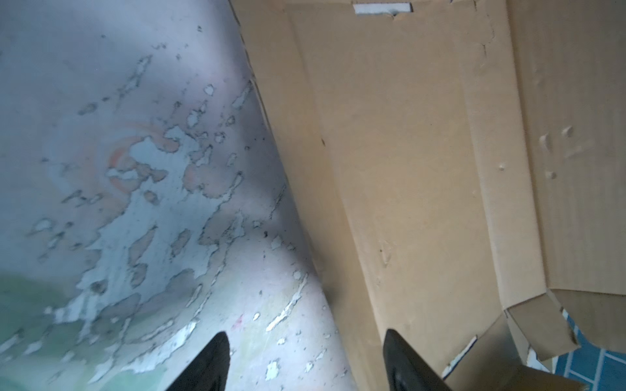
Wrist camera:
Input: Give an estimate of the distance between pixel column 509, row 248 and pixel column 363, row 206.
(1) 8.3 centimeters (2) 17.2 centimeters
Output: 2
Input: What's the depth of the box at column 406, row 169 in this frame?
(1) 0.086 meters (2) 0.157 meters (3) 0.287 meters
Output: 2
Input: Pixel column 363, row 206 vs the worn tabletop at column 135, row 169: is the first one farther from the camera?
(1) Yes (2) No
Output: 1
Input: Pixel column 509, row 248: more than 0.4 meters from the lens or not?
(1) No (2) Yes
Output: 1
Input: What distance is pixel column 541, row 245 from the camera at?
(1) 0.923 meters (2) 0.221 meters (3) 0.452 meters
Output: 2
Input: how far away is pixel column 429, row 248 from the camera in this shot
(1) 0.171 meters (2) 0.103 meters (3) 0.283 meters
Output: 1
